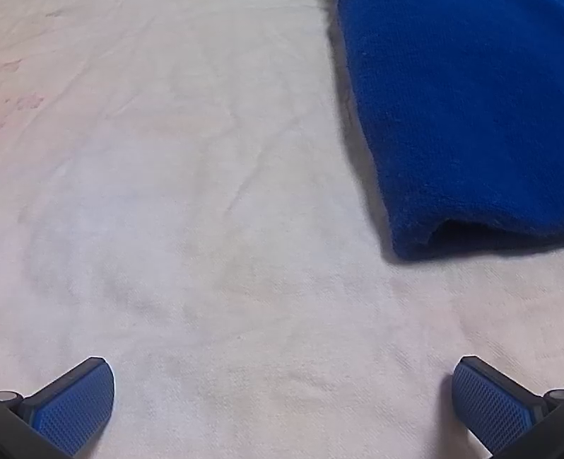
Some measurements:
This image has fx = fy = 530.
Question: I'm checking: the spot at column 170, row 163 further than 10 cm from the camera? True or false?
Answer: True.

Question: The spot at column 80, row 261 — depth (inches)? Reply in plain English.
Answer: The spot at column 80, row 261 is at a depth of 7.7 in.

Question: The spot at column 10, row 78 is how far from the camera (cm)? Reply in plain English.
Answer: In this image, the depth of the spot at column 10, row 78 is roughly 31.1 cm.

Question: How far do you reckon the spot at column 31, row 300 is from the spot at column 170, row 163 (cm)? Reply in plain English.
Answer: Straight-line distance, the spot at column 31, row 300 to the spot at column 170, row 163: 8.7 cm.

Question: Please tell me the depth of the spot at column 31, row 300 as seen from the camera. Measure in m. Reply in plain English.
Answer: The range from the camera to the spot at column 31, row 300 is 0.182 m.

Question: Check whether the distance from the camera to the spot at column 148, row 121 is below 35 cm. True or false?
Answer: True.

